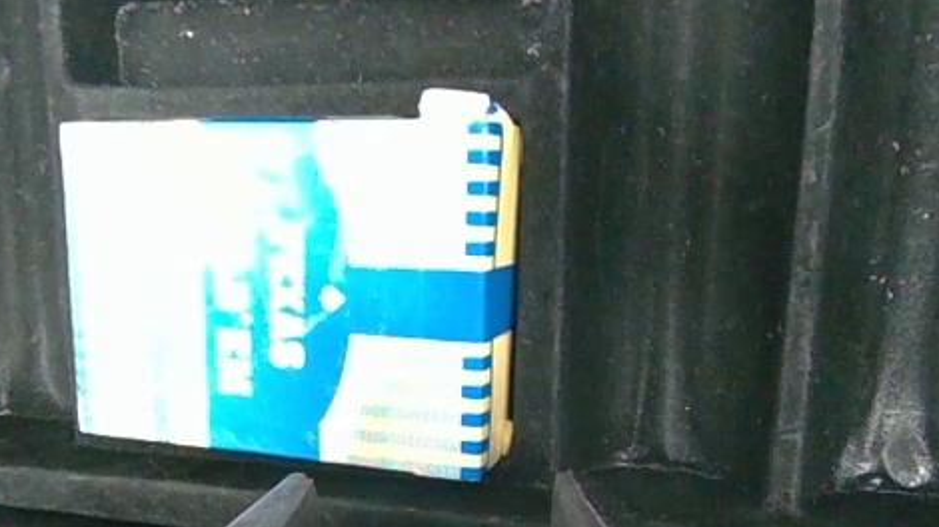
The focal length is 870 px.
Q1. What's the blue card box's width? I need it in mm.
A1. 65mm

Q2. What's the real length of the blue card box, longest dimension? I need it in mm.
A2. 92mm

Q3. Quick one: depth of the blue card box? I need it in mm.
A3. 168mm

